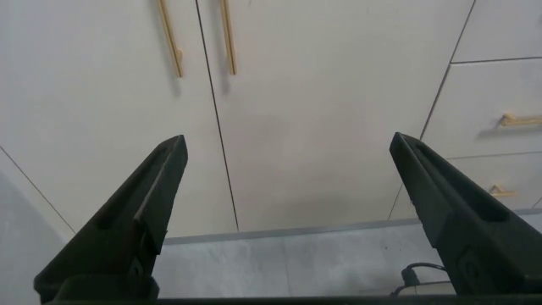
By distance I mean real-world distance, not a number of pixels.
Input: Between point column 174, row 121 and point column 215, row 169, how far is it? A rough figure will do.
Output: 13 centimeters
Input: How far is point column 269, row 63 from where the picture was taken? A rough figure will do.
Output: 43 centimeters
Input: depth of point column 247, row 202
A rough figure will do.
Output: 65 centimeters
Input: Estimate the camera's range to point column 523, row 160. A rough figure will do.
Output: 65 centimeters
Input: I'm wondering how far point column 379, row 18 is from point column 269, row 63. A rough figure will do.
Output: 17 centimeters
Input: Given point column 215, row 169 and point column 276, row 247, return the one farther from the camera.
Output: point column 276, row 247
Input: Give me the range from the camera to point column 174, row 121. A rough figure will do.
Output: 48 centimeters
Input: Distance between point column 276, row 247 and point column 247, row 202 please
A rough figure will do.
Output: 23 centimeters
